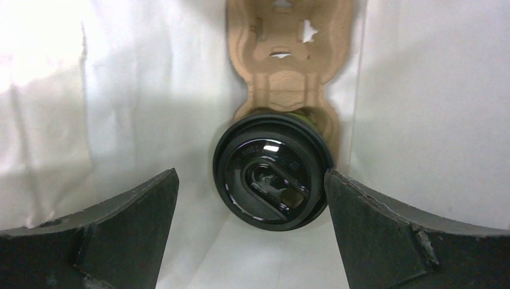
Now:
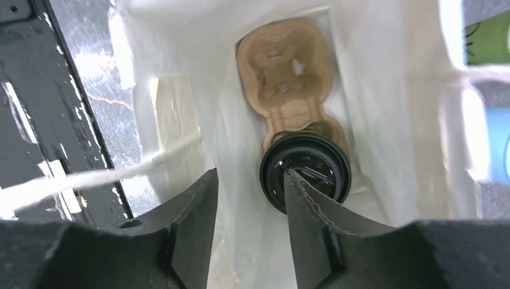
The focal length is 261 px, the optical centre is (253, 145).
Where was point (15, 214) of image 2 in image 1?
out of view
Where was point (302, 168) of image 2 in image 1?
[271, 163]
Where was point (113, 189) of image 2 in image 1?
out of view
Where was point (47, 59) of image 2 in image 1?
out of view
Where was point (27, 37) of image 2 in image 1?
out of view
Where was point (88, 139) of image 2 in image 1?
out of view
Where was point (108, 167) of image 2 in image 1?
out of view
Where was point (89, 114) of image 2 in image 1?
out of view
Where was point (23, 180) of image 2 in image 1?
out of view
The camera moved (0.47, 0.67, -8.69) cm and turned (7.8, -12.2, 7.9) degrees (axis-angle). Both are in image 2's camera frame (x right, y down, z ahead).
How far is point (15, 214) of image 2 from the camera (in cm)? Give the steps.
Same point in image 1: out of view, so can't triangulate
Depth ~ 30.8 cm
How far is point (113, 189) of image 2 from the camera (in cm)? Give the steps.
Same point in image 1: out of view, so can't triangulate
Depth ~ 33.4 cm
